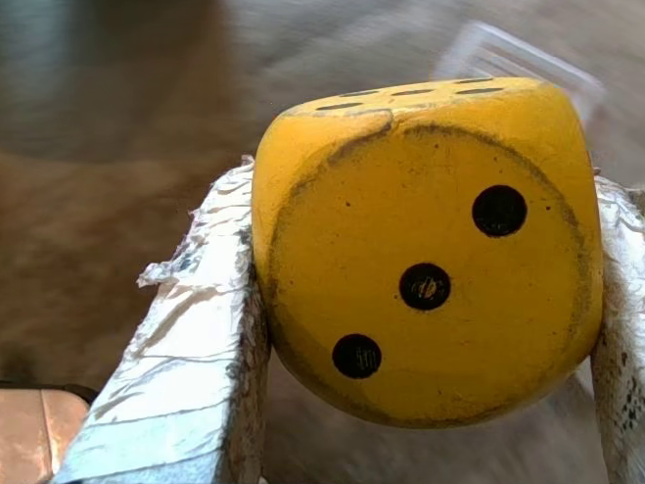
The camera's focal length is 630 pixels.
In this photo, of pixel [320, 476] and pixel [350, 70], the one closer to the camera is pixel [320, 476].
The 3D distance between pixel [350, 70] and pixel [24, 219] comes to 47.7 centimeters.
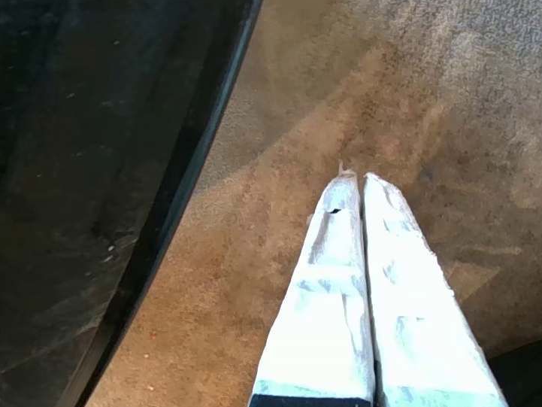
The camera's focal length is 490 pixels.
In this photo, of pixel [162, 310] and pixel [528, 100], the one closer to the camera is pixel [528, 100].
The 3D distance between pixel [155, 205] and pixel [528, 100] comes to 52.1 centimeters.
